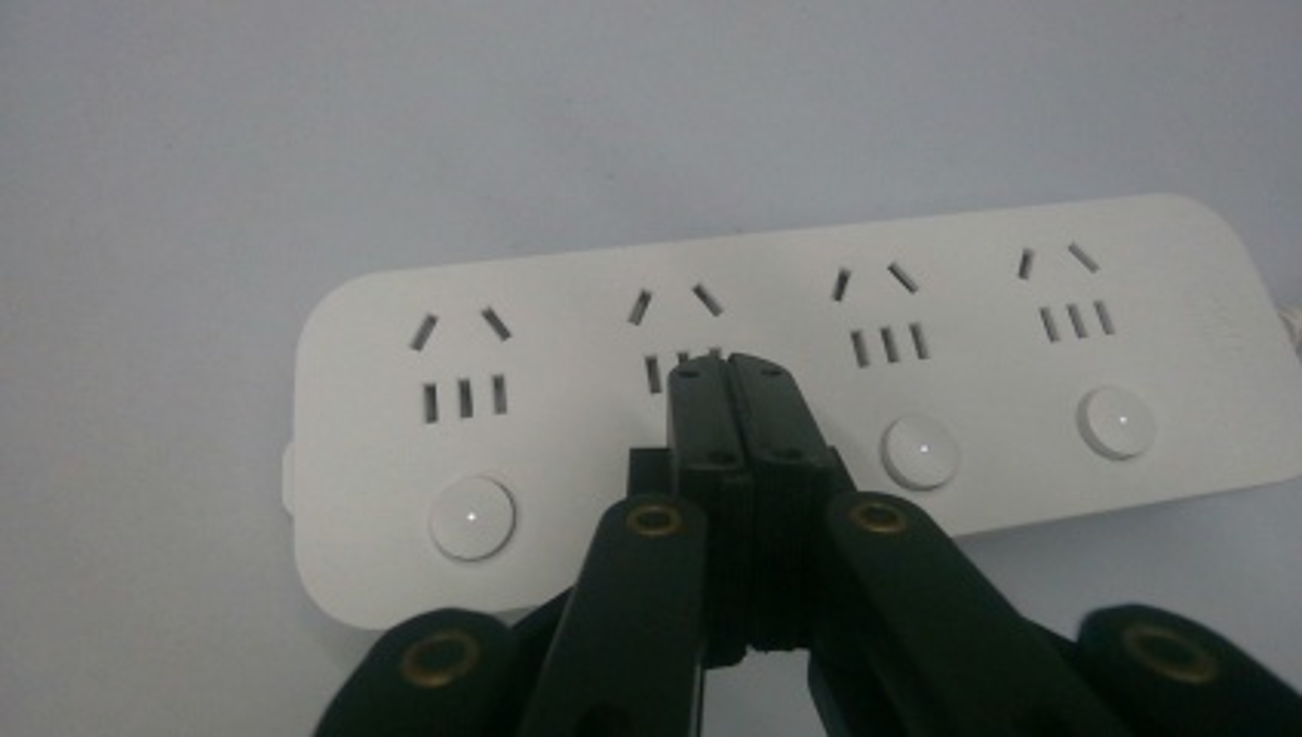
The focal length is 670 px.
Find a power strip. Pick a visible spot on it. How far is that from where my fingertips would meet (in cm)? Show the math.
Where the fingertips would meet: pixel (702, 407), depth ≈ 11.2 cm
Power strip: pixel (1036, 357), depth ≈ 13.5 cm
Ahead = object depth - fingertip depth = 13.5 - 11.2 = 2.3 cm
Right of the fingertips ≈ 7.0 cm
Down from the fingertips ≈ -0.9 cm
Total distance = √(ahead² + right² + down²) = √(2.3² + 7.0² + (-0.9)²) = 7.4 cm
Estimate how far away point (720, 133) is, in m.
0.182
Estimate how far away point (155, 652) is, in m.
0.134
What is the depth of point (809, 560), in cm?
7.4
